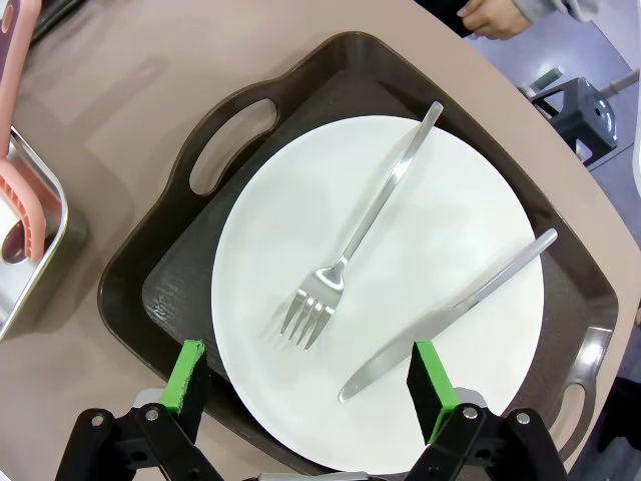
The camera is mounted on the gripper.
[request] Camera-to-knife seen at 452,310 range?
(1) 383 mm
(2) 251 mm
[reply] (2)
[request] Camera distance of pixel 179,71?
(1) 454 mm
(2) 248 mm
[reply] (2)
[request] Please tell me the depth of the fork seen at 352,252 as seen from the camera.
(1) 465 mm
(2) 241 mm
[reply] (2)
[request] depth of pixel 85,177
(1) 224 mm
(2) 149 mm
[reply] (1)
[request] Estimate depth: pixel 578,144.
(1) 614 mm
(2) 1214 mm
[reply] (2)
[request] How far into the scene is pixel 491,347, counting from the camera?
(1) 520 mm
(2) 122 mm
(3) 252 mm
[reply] (3)
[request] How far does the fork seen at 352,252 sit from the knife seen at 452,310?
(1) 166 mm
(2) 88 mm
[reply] (2)
